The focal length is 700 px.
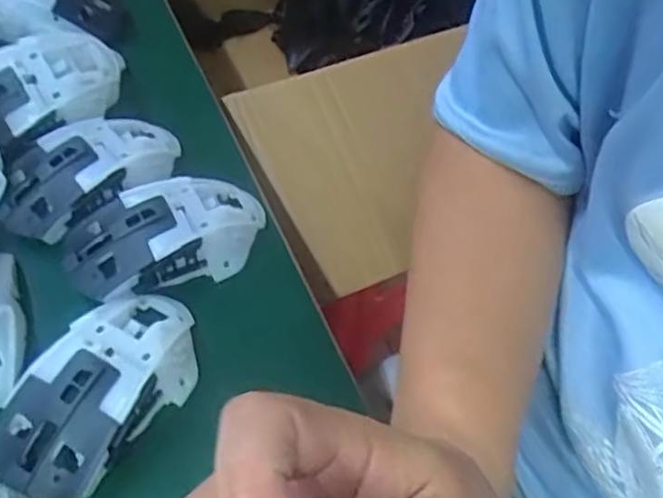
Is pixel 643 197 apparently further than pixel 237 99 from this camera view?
No

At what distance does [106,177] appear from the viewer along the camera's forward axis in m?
0.404

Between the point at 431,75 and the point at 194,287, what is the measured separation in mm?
303

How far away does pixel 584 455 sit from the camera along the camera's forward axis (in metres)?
0.352

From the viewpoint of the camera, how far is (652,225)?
28.0 cm

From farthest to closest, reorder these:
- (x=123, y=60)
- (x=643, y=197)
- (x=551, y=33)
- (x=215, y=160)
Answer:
1. (x=215, y=160)
2. (x=123, y=60)
3. (x=551, y=33)
4. (x=643, y=197)

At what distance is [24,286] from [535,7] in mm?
306

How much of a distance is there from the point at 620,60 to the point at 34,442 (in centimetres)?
30.3

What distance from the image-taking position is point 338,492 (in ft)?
0.699

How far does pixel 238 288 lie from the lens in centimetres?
41.2

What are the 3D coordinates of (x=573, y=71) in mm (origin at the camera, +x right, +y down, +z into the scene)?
(107, -79, 306)

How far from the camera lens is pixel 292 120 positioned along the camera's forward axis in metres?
0.561

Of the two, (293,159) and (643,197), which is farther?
(293,159)

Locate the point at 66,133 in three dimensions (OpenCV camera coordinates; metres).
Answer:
(-0.160, -0.070, 0.416)

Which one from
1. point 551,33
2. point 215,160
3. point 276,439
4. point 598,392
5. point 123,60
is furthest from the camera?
point 215,160

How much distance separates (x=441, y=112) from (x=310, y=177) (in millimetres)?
238

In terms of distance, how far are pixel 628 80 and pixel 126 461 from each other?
0.930 ft

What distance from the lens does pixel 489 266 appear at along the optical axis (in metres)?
0.340

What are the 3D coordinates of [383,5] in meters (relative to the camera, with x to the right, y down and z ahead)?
(0.063, -0.295, 0.832)

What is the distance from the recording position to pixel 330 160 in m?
0.598

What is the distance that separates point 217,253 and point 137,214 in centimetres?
5.0

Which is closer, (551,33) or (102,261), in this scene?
(551,33)

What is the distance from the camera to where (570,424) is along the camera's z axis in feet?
1.164
